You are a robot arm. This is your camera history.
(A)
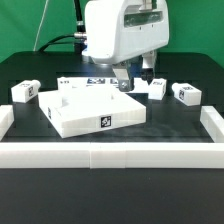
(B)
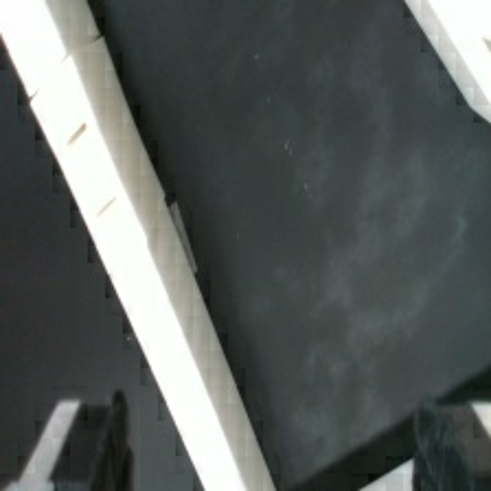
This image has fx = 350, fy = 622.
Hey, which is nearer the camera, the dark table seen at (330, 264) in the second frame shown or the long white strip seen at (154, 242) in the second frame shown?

the long white strip

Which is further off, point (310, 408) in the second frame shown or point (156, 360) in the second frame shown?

point (310, 408) in the second frame shown

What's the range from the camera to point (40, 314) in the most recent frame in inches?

7.6 inches

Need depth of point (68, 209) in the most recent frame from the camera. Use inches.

6.9 inches

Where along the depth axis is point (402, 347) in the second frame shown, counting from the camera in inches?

7.5 inches

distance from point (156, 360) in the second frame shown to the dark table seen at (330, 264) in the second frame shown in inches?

3.5 inches

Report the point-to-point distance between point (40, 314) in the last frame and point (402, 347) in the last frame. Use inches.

7.9 inches

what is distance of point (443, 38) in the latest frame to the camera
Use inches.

5.2 inches

